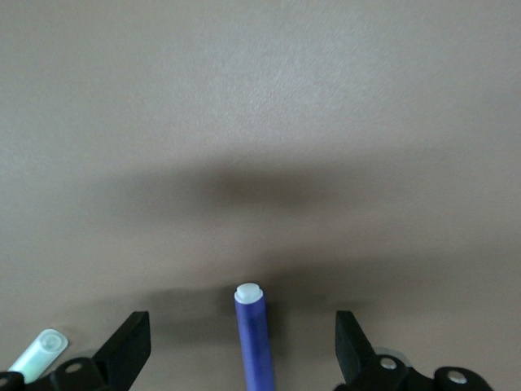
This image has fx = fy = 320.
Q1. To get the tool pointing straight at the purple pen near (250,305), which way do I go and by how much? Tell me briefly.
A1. 0.4 cm to the right and 0.8 cm up should do it.

